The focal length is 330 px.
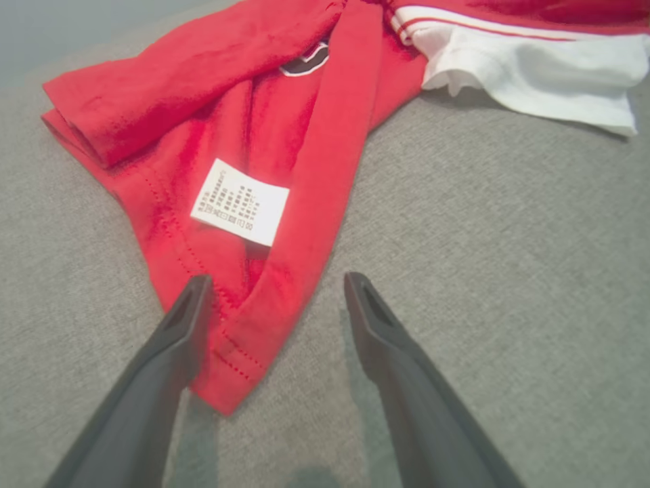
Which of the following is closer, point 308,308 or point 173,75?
point 308,308

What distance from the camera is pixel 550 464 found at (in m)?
0.110

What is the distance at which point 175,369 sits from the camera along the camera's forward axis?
71 millimetres

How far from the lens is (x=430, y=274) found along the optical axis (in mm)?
132

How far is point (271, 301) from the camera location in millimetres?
113

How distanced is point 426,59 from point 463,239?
112mm

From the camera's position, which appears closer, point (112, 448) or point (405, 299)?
point (112, 448)

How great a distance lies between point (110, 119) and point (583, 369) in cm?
20.1

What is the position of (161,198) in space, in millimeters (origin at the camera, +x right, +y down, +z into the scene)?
(-67, -18, 130)

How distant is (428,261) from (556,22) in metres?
0.199

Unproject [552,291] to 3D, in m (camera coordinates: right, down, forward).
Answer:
(0.084, 0.018, 0.135)

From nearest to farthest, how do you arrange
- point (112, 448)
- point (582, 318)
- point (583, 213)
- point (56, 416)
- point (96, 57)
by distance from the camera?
point (112, 448) → point (56, 416) → point (582, 318) → point (583, 213) → point (96, 57)

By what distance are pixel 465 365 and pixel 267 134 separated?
12.5cm

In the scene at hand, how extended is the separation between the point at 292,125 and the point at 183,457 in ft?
0.457

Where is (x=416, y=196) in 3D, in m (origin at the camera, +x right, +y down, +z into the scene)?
(0.038, -0.020, 0.148)

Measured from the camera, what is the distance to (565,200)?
0.508ft

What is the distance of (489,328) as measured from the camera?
0.410 ft

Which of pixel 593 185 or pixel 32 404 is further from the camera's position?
pixel 593 185

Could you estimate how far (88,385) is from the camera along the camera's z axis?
10.2 cm

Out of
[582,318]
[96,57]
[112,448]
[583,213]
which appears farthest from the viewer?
[96,57]

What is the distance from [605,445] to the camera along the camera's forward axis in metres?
0.115

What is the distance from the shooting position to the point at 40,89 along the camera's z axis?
0.201m

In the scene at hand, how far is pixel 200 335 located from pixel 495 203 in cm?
12.9
